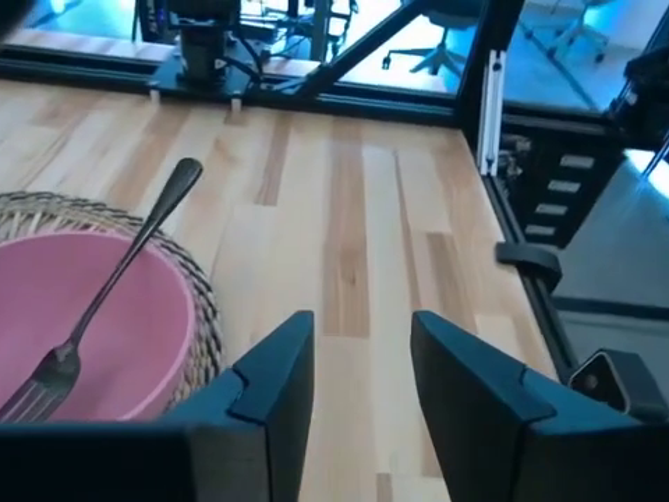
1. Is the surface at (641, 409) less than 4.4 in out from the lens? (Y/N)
N
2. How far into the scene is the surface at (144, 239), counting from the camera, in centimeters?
27.9
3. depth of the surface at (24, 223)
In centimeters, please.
39.2
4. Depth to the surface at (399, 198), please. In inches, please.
19.4
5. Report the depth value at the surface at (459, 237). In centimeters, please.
45.5
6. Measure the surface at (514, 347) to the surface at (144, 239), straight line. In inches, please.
11.3
